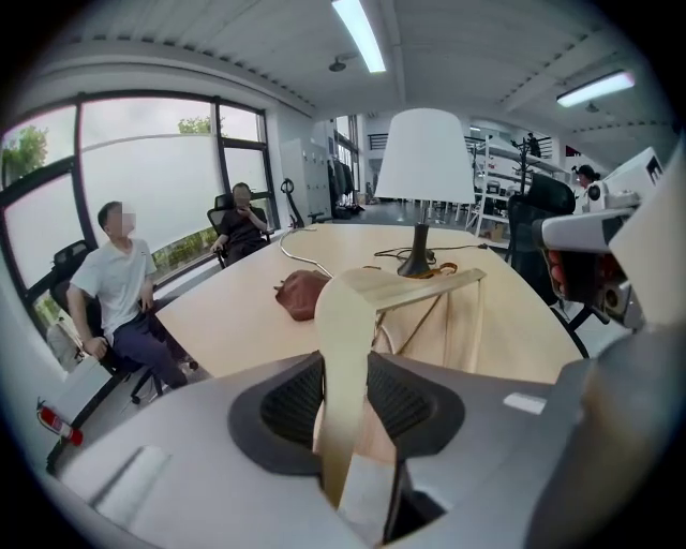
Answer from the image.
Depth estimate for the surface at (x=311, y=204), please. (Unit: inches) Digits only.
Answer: 99.8
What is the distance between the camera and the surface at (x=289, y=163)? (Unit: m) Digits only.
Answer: 2.220
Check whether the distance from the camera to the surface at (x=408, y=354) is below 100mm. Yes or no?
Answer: No
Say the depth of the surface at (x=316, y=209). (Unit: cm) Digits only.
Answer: 272.6
